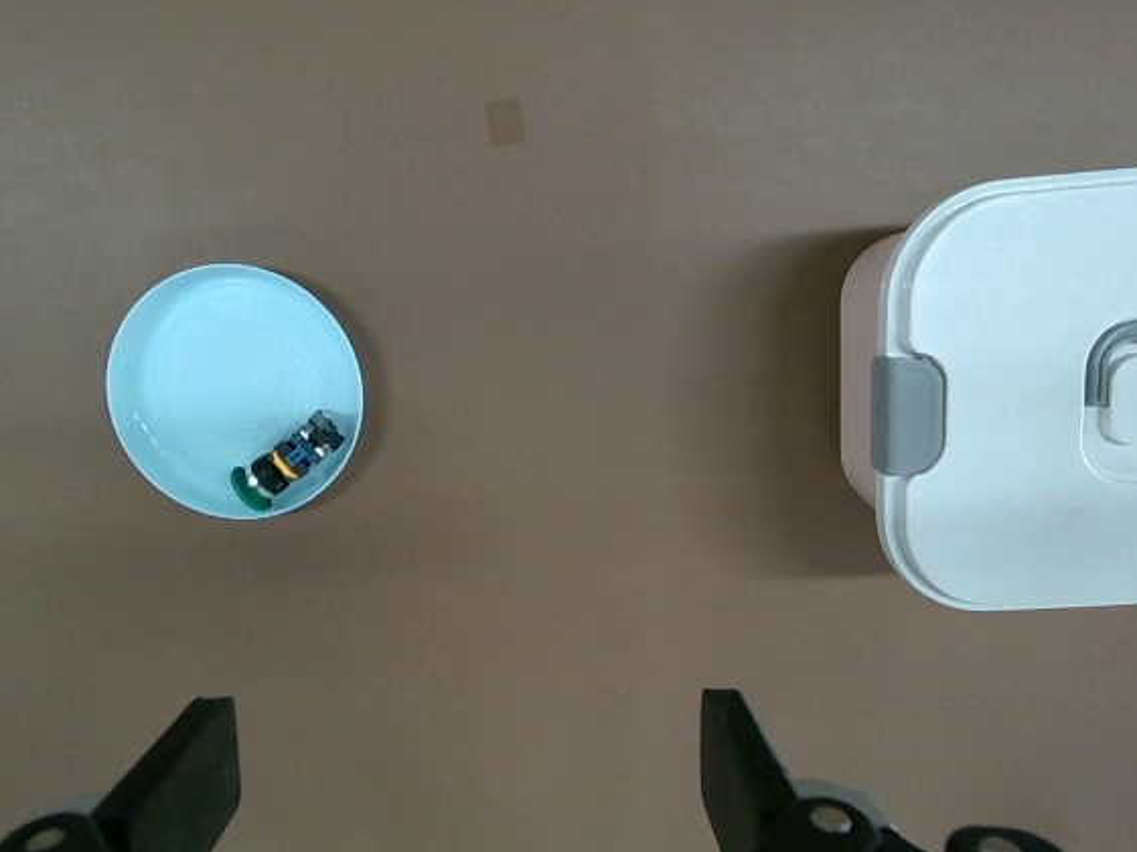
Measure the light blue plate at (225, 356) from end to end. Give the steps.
Physical size ≈ 18.7 cm
Edges: (141, 298), (327, 485)
Size in pixels = √((327 − 141)² + (485 − 298)²) = 264 px
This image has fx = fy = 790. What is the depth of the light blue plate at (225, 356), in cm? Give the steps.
Depth = focal length × physical size / size in pixels = 790 × 18.7 / 264 = 56.0 cm
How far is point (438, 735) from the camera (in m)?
0.626
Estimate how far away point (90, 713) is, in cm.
62.8
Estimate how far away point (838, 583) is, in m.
0.599
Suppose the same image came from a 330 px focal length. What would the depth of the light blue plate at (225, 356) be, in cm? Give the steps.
Depth = focal length × physical size / size in pixels = 330 × 18.7 / 264 = 23.4 cm
